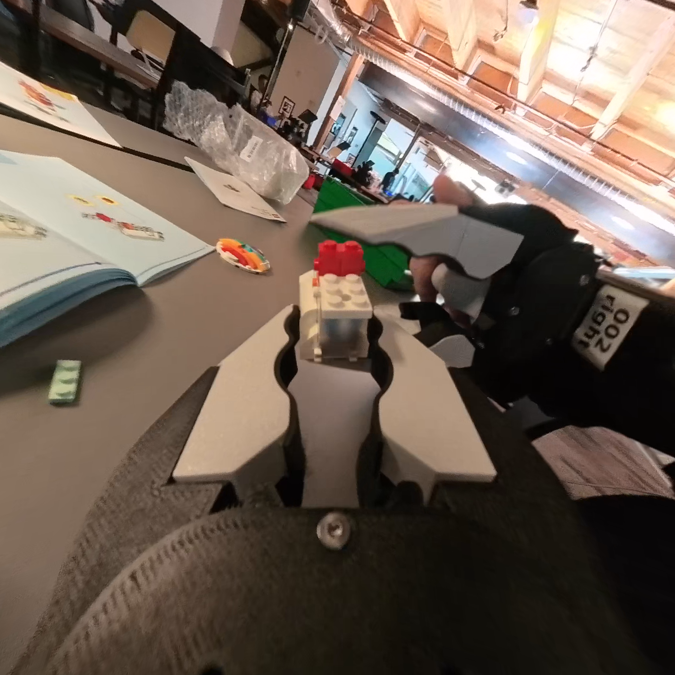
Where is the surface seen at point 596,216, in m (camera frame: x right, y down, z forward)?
(4.245, -1.983, 4.650)

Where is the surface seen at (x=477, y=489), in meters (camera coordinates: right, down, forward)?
(0.030, 0.033, 0.061)

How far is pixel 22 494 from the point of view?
0.341ft

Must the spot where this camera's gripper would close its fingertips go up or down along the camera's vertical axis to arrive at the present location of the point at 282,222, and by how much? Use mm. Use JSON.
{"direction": "up", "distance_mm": 204}

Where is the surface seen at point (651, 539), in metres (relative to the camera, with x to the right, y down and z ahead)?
(0.180, 0.116, 0.162)

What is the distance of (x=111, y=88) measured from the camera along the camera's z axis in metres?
2.830

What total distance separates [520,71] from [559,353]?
18.584ft

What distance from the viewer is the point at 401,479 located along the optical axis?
0.071 m

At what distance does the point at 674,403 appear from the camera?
11.3 cm

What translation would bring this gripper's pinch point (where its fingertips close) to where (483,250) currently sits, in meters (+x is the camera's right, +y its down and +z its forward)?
(0.070, -0.027, -0.016)

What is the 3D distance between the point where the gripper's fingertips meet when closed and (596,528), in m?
0.213

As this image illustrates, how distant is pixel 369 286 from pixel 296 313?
16.42 inches

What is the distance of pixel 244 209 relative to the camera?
0.475 meters

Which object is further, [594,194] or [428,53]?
[428,53]

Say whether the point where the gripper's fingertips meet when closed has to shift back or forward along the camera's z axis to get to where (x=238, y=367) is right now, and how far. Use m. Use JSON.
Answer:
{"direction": "back", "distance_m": 0.059}

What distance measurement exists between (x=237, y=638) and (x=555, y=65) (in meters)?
6.260

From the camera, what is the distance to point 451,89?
16.328ft

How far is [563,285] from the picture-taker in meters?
0.154

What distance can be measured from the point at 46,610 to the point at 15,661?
11mm

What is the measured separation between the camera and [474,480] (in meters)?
0.062

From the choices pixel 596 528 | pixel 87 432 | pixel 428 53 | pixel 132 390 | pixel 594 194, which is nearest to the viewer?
pixel 87 432

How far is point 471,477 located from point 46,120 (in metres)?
0.540

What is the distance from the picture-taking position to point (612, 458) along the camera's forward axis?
3.064m

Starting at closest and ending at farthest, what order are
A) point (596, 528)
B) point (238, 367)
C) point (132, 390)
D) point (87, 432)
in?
point (238, 367) → point (87, 432) → point (132, 390) → point (596, 528)

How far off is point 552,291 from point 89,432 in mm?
242

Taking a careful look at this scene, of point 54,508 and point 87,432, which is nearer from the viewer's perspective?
point 54,508
